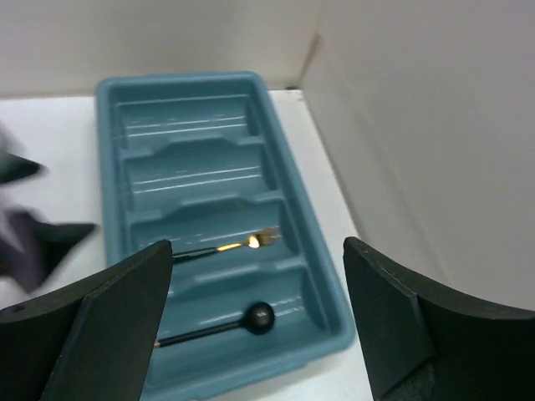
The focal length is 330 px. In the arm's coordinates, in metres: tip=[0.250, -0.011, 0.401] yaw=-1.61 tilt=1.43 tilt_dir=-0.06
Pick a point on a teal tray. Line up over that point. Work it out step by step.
Teal tray: at (288, 180)
Spot straight below the gripper: (220, 353)
Gap right in the image ≈ 0.089 m
Gap up in the image ≈ 0.252 m
Image right, in the arm's axes = (cos(yaw), sin(yaw)) = (cos(-1.61), sin(-1.61)) = (-0.039, -0.999)
Image up, in the arm's axes = (-sin(yaw), cos(yaw)) = (0.999, -0.039)
Move = gap right × image right + gap up × image up = 0.089 × (-0.039, -0.999) + 0.252 × (0.999, -0.039) = (0.248, -0.099) m
Target = tip + move = (0.250, -0.011) + (0.248, -0.099) = (0.498, -0.110) m
Distance to move = √(0.248² + (-0.099)²) = 0.267 m
Already lined up (within 0.02 m)? 0.267 ≥ 0.02, so no
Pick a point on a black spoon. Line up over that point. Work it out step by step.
Black spoon: at (251, 320)
Spot straight below the gripper: (220, 353)
Gap right in the image ≈ 0.041 m
Gap up in the image ≈ 0.044 m
Image right, in the arm's axes = (cos(yaw), sin(yaw)) = (cos(-1.61), sin(-1.61)) = (-0.039, -0.999)
Image up, in the arm's axes = (-sin(yaw), cos(yaw)) = (0.999, -0.039)
Move = gap right × image right + gap up × image up = 0.041 × (-0.039, -0.999) + 0.044 × (0.999, -0.039) = (0.042, -0.043) m
Target = tip + move = (0.250, -0.011) + (0.042, -0.043) = (0.292, -0.054) m
Distance to move = √(0.042² + (-0.043)²) = 0.060 m
Already lined up (within 0.02 m)? 0.060 ≥ 0.02, so no
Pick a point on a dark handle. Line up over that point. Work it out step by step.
Dark handle: at (197, 253)
Spot straight below the gripper: (220, 353)
Gap right in the image ≈ -0.046 m
Gap up in the image ≈ 0.145 m
Image right, in the arm's axes = (cos(yaw), sin(yaw)) = (cos(-1.61), sin(-1.61)) = (-0.039, -0.999)
Image up, in the arm's axes = (-sin(yaw), cos(yaw)) = (0.999, -0.039)
Move = gap right × image right + gap up × image up = -0.046 × (-0.039, -0.999) + 0.145 × (0.999, -0.039) = (0.147, 0.040) m
Target = tip + move = (0.250, -0.011) + (0.147, 0.040) = (0.397, 0.029) m
Distance to move = √(0.147² + 0.040²) = 0.152 m
Already lined up (within 0.02 m)? 0.152 ≥ 0.02, so no
